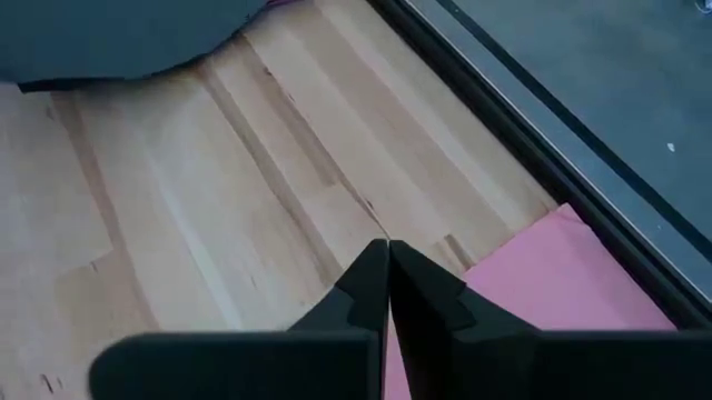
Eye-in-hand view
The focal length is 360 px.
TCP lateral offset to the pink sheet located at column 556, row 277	14 centimetres to the right
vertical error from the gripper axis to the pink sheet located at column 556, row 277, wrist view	10 centimetres down
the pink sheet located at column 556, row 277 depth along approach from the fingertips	14 centimetres
